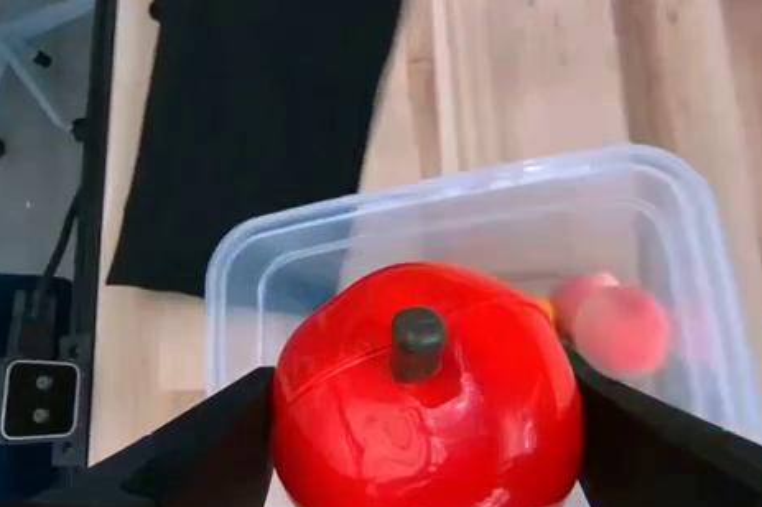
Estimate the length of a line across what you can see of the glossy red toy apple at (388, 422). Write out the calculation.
Physical span ~ 5.1 cm
Opposite edges: (274, 422), (583, 422)
Span in the image = 583 - 274 = 309 px
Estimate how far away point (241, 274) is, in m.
0.21
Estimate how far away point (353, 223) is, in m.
0.20
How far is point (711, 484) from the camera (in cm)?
6.4
